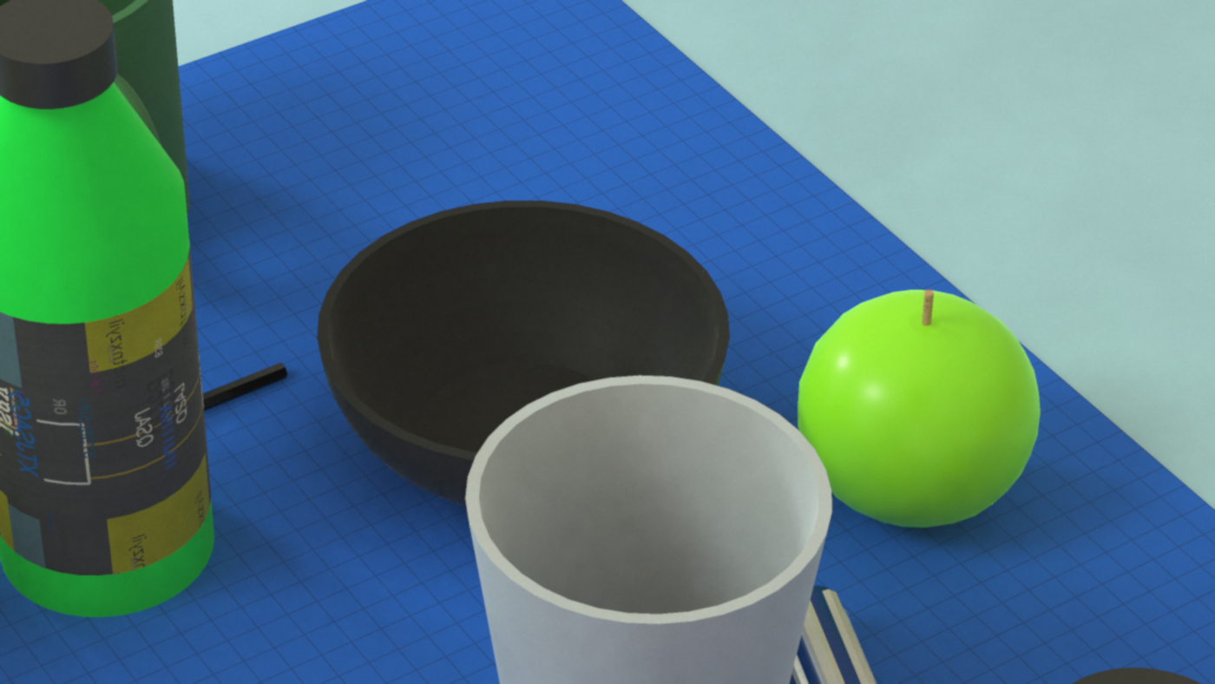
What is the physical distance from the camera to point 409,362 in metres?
0.936

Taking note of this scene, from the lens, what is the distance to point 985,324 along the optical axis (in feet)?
2.899

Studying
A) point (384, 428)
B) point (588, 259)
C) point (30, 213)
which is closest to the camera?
point (30, 213)

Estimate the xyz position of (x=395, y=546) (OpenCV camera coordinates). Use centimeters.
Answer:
(-5.6, 5.4, 89.7)

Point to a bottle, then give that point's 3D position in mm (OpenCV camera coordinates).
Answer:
[93, 331], at (-124, -3, 814)

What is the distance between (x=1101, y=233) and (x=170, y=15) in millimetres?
282

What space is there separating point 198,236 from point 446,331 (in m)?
0.097

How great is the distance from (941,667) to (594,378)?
0.139 meters

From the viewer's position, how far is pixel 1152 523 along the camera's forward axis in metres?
0.907

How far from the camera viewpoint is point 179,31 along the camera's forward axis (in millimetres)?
1081

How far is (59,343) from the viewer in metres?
0.815

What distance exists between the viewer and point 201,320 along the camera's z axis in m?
0.968

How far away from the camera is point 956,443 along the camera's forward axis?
86.7 cm

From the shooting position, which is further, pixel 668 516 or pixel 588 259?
pixel 588 259

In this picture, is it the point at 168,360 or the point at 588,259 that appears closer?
the point at 168,360

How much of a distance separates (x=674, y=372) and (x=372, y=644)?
0.394 feet

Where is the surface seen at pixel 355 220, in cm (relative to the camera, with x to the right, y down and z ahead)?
(-7.5, -3.6, 100.5)

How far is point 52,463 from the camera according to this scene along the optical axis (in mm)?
841
